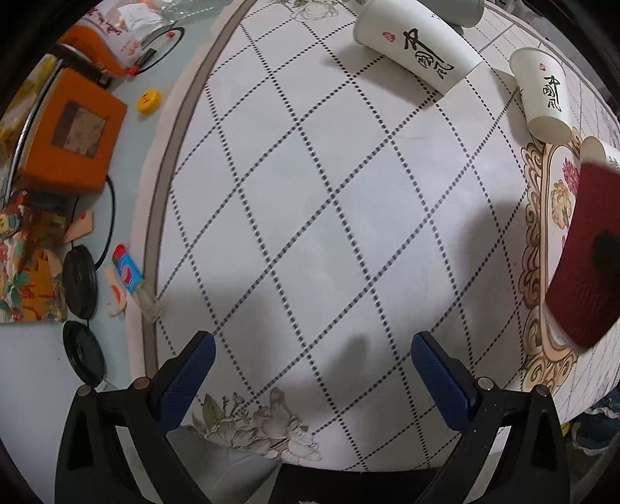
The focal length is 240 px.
### Give me the range from the camera to the surface at (x=313, y=210). Round it.
6 inches

### I want to know how far the surface at (x=263, y=176) is from the camera. Round it.
6 inches

### Looking at this photo, what's the depth of the surface at (x=228, y=99)? Round it.
6 inches

### How far away does the surface at (x=124, y=318) sit from the point where this was shot? Round it.
7 inches

### How far away from the viewer does the surface at (x=131, y=280) sit? Round it.
7 inches

